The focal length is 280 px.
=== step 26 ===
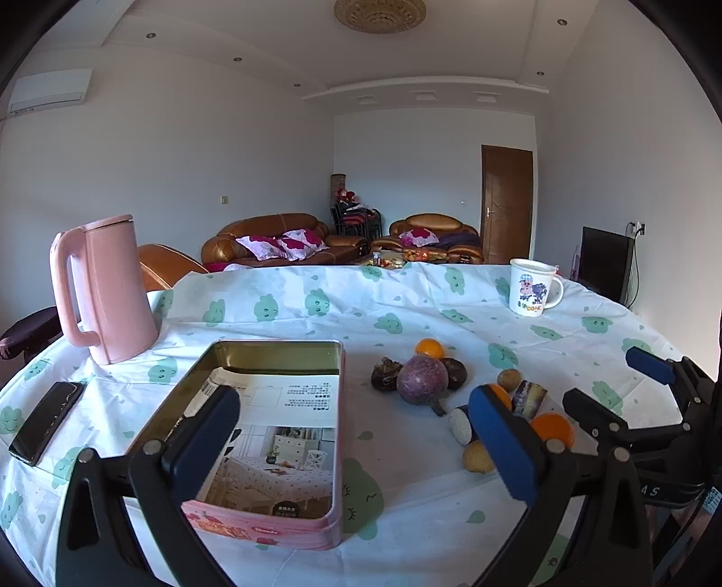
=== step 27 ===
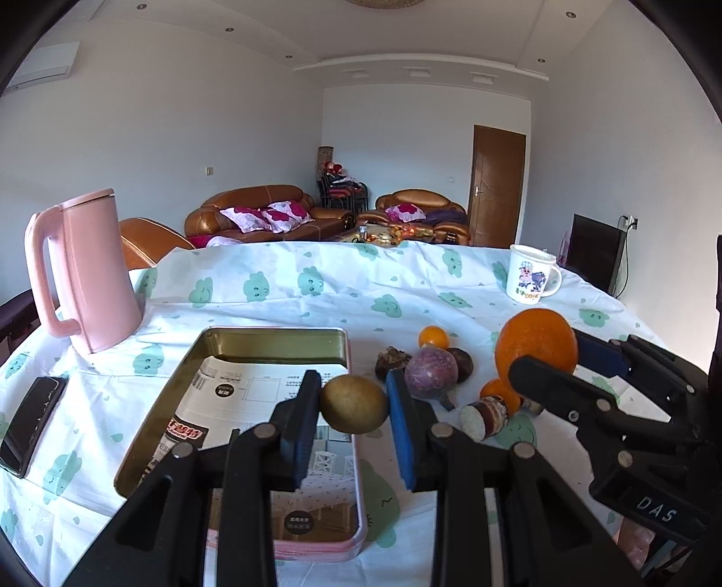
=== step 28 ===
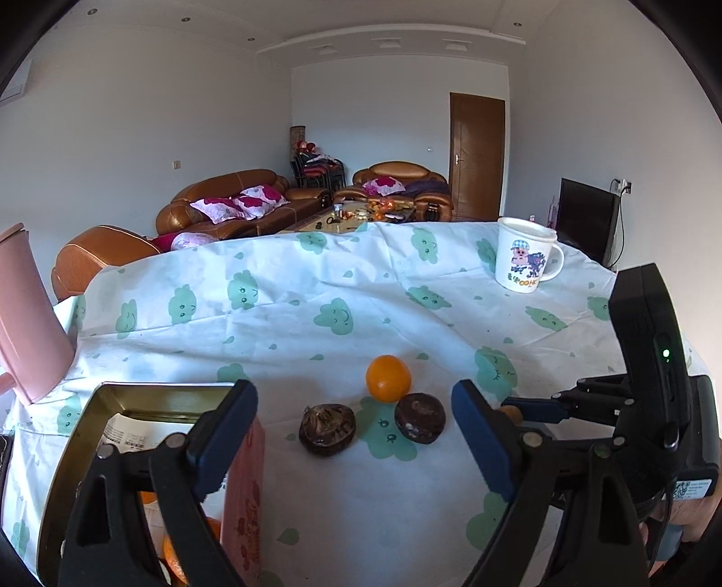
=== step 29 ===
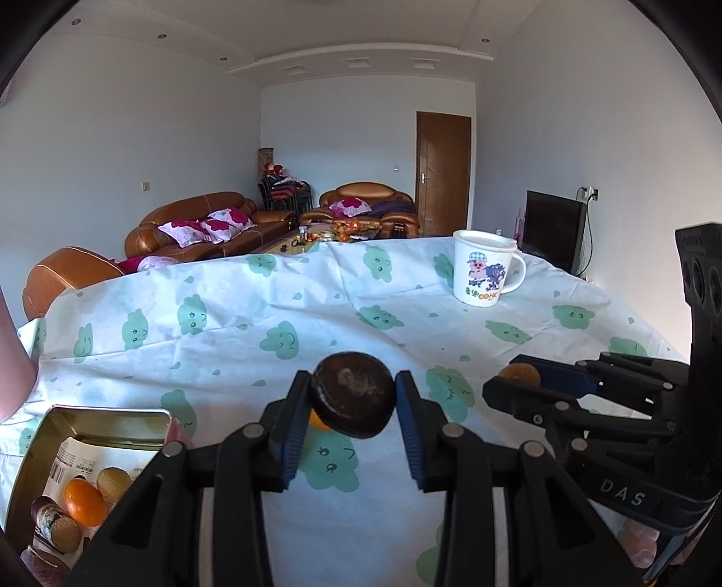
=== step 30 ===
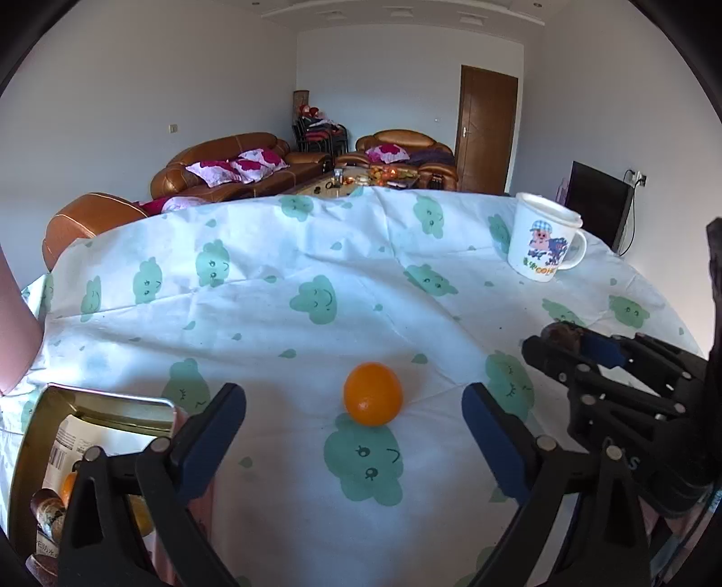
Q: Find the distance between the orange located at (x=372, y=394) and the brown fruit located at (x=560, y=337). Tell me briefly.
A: Around 11.9 cm, point to point.
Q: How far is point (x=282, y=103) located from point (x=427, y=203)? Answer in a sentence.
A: They're about 431.9 cm apart.
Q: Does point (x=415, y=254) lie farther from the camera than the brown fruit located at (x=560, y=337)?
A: Yes
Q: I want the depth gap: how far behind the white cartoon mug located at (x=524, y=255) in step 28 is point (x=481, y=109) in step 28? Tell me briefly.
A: Estimated 270.3 cm.
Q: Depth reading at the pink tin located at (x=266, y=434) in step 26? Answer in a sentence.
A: That's 21.7 cm.
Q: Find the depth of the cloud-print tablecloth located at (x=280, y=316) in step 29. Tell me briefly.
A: Close to 33.7 cm.
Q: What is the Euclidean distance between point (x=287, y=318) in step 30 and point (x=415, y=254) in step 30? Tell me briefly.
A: About 18.1 cm, straight-line.
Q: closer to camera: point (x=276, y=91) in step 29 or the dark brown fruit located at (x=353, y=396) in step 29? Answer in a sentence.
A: That would be the dark brown fruit located at (x=353, y=396) in step 29.
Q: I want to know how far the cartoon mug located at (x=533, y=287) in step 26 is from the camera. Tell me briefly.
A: Somewhere near 43.2 cm.
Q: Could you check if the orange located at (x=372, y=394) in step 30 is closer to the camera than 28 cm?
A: Yes
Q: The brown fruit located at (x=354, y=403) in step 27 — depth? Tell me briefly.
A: 10.2 cm from the camera.
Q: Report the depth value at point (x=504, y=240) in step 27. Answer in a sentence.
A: Point (x=504, y=240) in step 27 sits about 392.1 cm away.
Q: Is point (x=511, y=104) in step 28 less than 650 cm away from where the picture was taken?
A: Yes
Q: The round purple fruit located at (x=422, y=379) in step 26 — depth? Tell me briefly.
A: Close to 23.5 cm.
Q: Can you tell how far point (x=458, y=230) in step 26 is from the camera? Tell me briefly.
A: Roughly 370.9 cm.
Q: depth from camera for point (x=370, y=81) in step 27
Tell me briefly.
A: Around 344.4 cm.
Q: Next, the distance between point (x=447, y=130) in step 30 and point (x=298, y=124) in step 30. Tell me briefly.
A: Close to 222.1 cm.
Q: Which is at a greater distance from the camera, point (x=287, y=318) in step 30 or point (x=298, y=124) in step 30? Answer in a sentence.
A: Point (x=298, y=124) in step 30 is farther.
